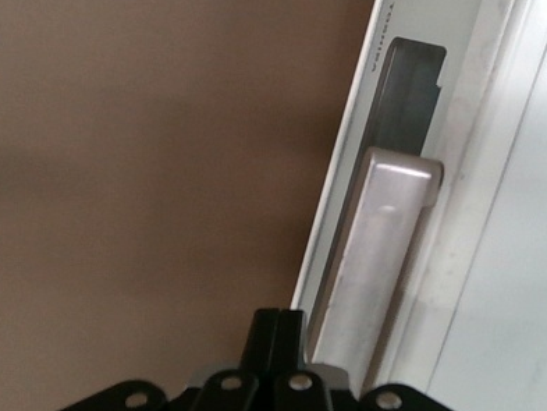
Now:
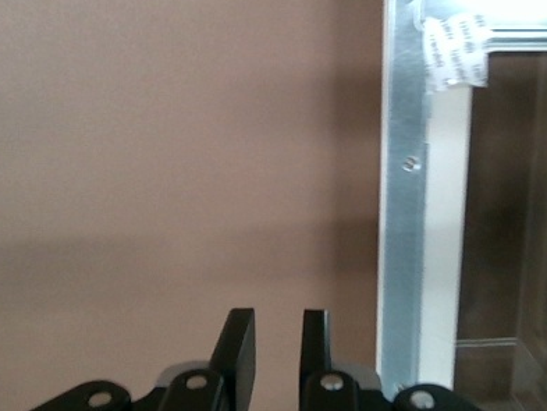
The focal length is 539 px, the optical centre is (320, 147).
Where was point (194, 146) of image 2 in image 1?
out of view
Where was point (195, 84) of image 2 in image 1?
out of view
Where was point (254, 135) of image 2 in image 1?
[0, 8]
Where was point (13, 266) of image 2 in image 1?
out of view
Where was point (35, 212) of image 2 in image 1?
out of view
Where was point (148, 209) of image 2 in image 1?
out of view
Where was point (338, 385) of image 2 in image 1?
on the gripper
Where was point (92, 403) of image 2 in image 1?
on the gripper
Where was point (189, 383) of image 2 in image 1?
on the gripper
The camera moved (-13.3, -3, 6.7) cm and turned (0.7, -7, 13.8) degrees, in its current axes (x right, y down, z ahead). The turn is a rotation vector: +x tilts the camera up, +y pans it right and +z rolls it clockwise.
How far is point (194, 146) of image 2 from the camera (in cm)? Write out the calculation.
In image 1: out of view, so can't triangulate
Estimated depth ≈ 27.5 cm
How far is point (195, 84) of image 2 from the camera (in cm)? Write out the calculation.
In image 1: out of view, so can't triangulate
Estimated depth ≈ 26.8 cm
